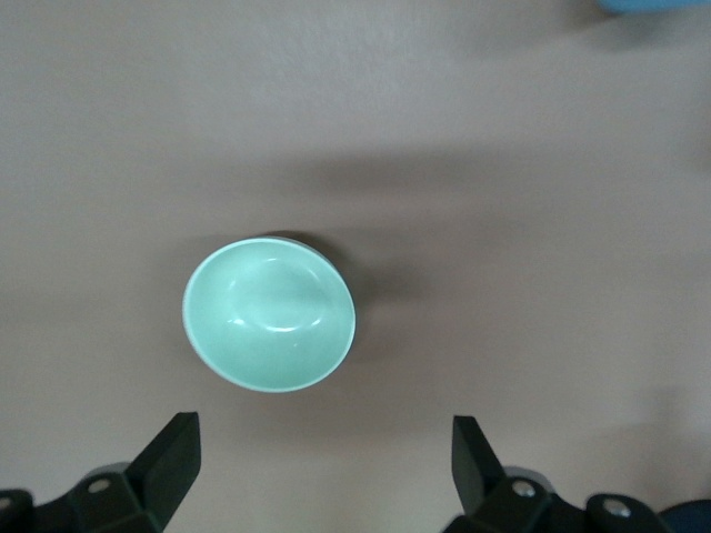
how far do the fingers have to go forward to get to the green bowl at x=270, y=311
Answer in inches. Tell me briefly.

Approximately 8.8 in.

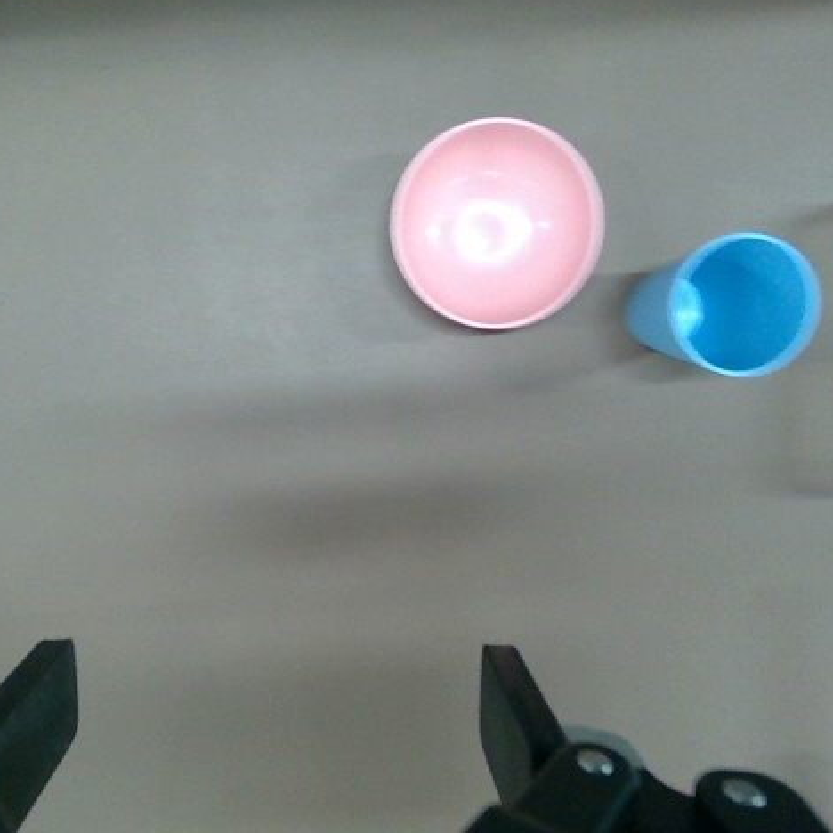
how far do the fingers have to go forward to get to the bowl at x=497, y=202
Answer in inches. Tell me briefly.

Approximately 13.4 in.

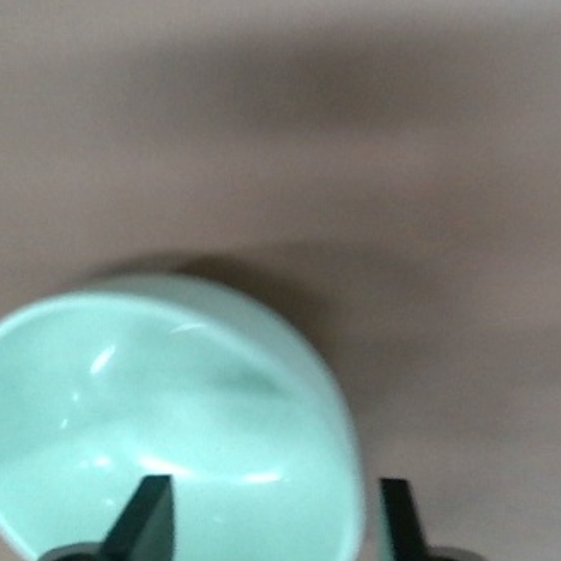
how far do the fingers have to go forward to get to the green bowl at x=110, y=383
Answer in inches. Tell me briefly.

Approximately 3.3 in.

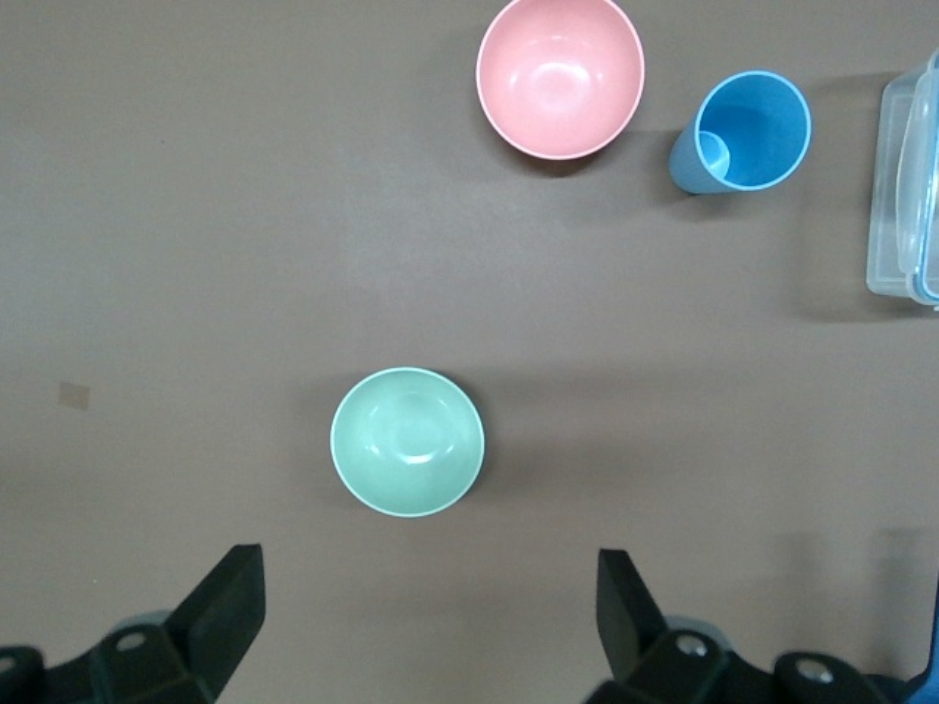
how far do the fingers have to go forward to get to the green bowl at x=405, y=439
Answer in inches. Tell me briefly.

Approximately 14.7 in.

